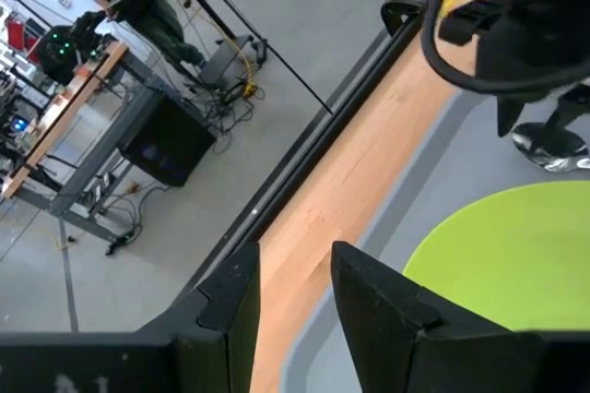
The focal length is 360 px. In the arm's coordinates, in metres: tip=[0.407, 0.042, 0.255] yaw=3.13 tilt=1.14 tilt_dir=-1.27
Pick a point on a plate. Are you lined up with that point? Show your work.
Plate: at (514, 258)
Spot straight below the gripper: below the picture
Error right in the picture ≈ 0.073 m
Error up in the picture ≈ 0.096 m
Picture right, in the arm's axes = (cos(yaw), sin(yaw)) = (cos(3.13), sin(3.13)) = (-1.000, 0.012)
Picture up, in the arm's axes = (-sin(yaw), cos(yaw)) = (-0.012, -1.000)
Move = error right × picture right + error up × picture up = 0.073 × (-1.000, 0.012) + 0.096 × (-0.012, -1.000) = (-0.074, -0.095) m
Goal = tip + move = (0.407, 0.042) + (-0.074, -0.095) = (0.333, -0.053) m
Distance to move = √((-0.074)² + (-0.095)²) = 0.120 m
Lined up (within 0.02 m)? 0.120 ≥ 0.02, so no
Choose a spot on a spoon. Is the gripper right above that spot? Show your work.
Spoon: at (552, 146)
Spot straight below the gripper: below the picture
Error right in the picture ≈ 0.144 m
Error up in the picture ≈ 0.192 m
Picture right, in the arm's axes = (cos(yaw), sin(yaw)) = (cos(3.13), sin(3.13)) = (-1.000, 0.012)
Picture up, in the arm's axes = (-sin(yaw), cos(yaw)) = (-0.012, -1.000)
Move = error right × picture right + error up × picture up = 0.144 × (-1.000, 0.012) + 0.192 × (-0.012, -1.000) = (-0.146, -0.190) m
Goal = tip + move = (0.407, 0.042) + (-0.146, -0.190) = (0.261, -0.148) m
Distance to move = √((-0.146)² + (-0.190)²) = 0.240 m
Lined up (within 0.02 m)? 0.240 ≥ 0.02, so no
